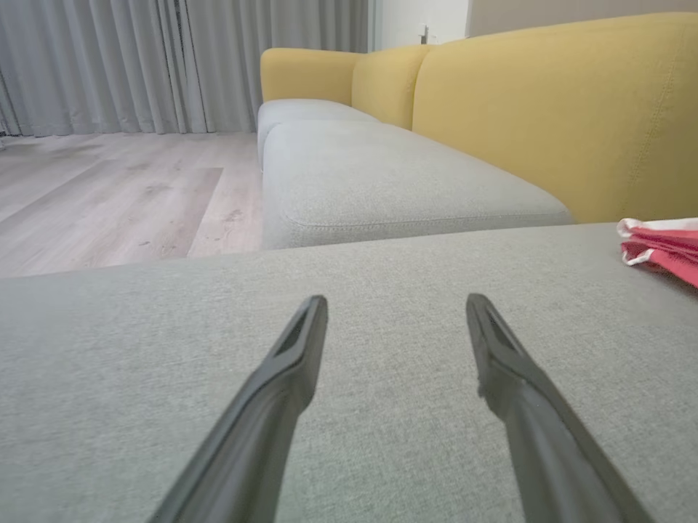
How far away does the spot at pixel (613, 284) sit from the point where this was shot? 27.3 cm
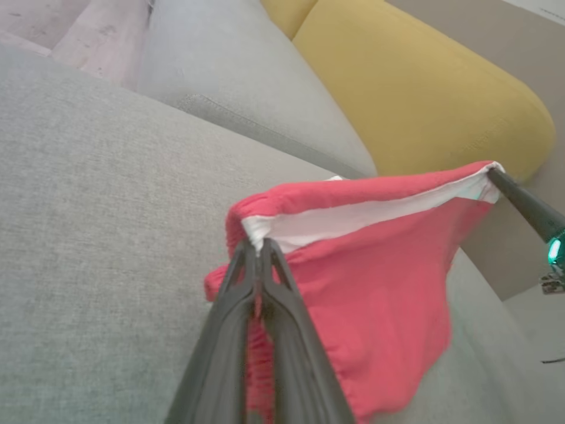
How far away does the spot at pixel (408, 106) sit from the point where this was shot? 81.5 cm
